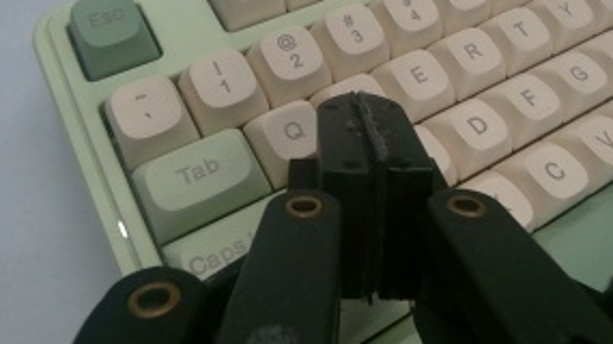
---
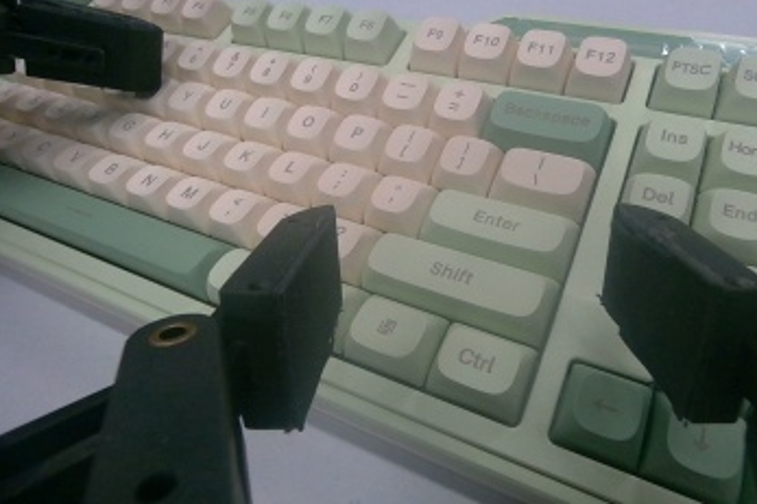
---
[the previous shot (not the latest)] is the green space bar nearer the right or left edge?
Right
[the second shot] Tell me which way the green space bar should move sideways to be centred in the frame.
Right
